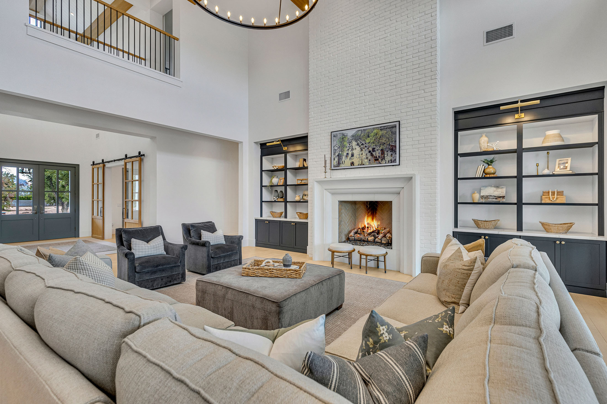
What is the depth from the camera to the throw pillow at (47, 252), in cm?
225.8
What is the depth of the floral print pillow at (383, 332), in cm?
92.6
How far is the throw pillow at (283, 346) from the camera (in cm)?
89.4
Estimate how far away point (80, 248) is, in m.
2.537
